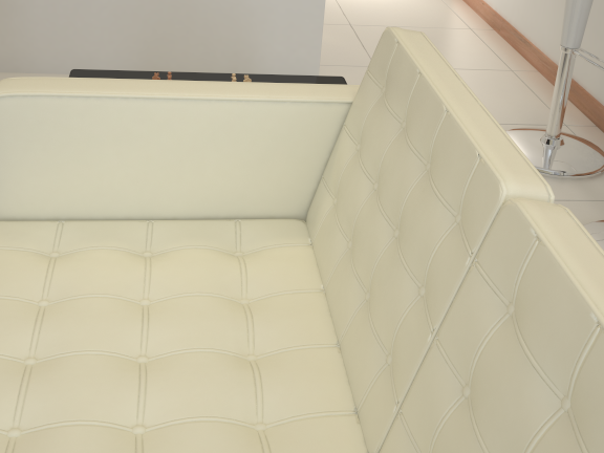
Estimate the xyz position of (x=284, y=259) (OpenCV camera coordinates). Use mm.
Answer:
(-37, 69, 1990)

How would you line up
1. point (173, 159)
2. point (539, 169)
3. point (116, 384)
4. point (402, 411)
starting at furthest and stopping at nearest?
point (539, 169) > point (173, 159) > point (116, 384) > point (402, 411)

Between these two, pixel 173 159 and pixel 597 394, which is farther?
pixel 173 159

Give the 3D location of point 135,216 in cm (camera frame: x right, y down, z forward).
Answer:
(-38, -2, 211)

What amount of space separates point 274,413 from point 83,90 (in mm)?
819

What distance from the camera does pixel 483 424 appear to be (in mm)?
1192

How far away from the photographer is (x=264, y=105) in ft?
6.61

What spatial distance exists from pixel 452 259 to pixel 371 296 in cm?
30

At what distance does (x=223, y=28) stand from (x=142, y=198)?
2.18 m

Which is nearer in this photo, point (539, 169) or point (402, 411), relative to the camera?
point (402, 411)

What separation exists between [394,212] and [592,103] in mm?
2709

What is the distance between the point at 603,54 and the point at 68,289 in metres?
2.90

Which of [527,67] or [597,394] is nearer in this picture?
[597,394]

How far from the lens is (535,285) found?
115 centimetres

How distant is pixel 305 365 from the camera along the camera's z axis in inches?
66.3

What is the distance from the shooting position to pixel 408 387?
4.66ft

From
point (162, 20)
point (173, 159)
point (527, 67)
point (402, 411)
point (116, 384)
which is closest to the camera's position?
point (402, 411)

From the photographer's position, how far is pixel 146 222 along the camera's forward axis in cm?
210

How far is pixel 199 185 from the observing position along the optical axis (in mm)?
2089

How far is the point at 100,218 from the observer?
2.10m

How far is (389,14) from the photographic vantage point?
17.7 feet

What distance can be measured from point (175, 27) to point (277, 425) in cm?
282

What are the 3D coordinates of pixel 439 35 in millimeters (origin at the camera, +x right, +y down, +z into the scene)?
(765, -1057, 5081)
